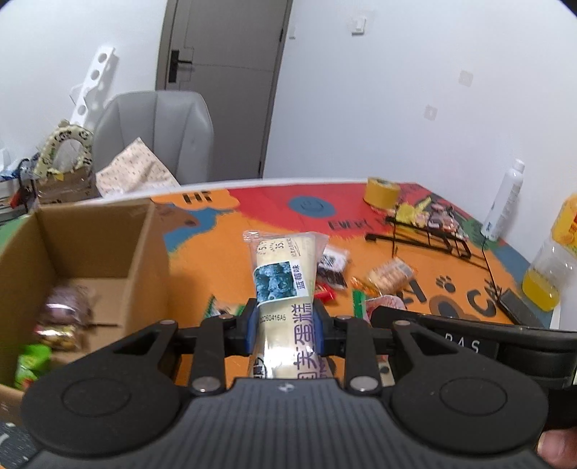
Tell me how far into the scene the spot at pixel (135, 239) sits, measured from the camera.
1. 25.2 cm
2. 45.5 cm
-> 1. 25.2 cm
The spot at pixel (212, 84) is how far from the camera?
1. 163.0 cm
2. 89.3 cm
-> 1. 163.0 cm
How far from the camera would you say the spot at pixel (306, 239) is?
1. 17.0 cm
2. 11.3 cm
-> 1. 17.0 cm
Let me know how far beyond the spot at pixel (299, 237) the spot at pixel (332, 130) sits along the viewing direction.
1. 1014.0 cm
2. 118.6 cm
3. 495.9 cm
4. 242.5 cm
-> 2. 118.6 cm
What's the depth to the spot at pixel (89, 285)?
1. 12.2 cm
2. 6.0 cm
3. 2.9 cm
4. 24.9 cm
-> 4. 24.9 cm
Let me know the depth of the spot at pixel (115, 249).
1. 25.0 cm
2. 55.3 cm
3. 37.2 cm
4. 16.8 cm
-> 1. 25.0 cm
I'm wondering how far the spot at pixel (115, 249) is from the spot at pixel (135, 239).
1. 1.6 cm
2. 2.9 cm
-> 2. 2.9 cm
